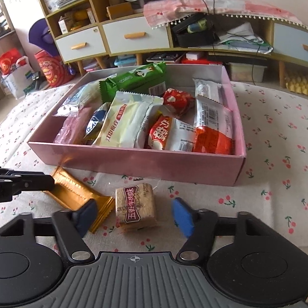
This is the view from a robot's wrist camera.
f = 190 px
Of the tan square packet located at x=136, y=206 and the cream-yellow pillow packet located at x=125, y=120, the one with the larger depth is the cream-yellow pillow packet.
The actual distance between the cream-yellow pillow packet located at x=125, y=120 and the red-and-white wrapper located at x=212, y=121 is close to 9.5 cm.
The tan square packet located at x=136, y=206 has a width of 3.5 cm.
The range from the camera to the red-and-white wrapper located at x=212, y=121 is 17.3 cm.
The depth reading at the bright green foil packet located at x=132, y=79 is 24.8 cm.
